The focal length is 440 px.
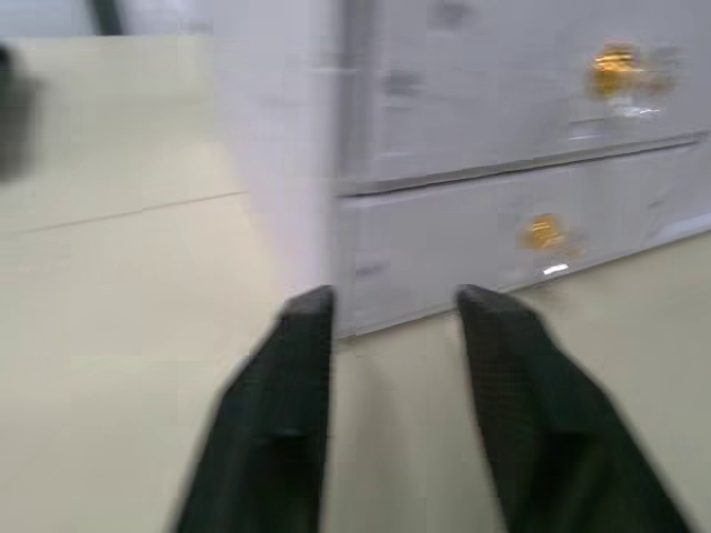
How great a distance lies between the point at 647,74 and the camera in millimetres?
120

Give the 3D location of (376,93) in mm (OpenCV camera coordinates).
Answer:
(5, -39, 101)

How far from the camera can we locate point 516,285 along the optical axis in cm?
16.5

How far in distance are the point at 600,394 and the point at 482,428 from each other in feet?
0.082

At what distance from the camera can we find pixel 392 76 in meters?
0.099

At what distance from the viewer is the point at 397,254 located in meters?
0.129

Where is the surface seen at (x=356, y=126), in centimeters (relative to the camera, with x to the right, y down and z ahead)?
(0.1, -3.2, 10.2)

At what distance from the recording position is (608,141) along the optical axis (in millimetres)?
134

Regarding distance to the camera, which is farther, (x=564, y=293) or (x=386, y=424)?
(x=564, y=293)

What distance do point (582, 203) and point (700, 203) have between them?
81 mm

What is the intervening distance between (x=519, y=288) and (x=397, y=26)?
115 mm

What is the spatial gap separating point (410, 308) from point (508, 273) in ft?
0.130

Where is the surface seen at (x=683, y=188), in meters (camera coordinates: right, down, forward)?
(0.137, -0.031, 0.179)

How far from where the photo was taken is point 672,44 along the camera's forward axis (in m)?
0.117

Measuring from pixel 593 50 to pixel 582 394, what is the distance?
88mm

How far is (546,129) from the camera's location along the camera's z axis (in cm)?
11.9

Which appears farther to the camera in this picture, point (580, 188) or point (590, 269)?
point (590, 269)

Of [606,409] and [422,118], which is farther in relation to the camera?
[422,118]

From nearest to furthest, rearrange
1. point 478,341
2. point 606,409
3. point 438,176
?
1. point 606,409
2. point 478,341
3. point 438,176

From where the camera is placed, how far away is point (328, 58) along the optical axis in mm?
91

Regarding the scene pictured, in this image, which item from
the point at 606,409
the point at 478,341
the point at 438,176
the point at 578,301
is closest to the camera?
the point at 606,409

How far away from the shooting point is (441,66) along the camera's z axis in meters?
0.100

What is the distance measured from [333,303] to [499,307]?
3.4cm
